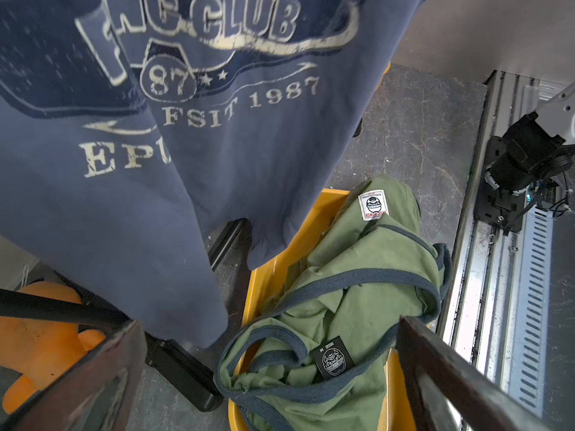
distance from camera to the yellow bin at (268,277)? (Unit: cm) Just the number. 45.3
